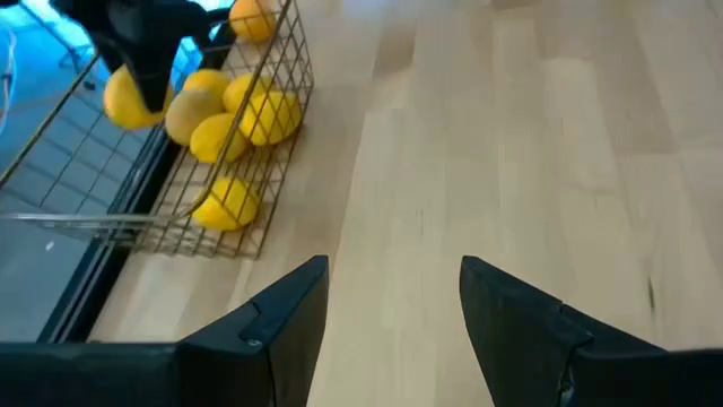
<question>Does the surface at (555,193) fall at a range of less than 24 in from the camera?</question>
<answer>yes</answer>
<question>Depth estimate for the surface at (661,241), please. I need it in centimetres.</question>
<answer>approximately 26.8 cm</answer>
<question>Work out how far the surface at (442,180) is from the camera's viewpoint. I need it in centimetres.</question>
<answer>approximately 34.3 cm</answer>
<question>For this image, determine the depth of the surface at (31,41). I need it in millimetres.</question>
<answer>approximately 3003 mm</answer>
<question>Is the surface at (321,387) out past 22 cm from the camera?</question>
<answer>yes</answer>
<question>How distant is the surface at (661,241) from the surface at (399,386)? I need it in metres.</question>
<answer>approximately 0.221 m</answer>
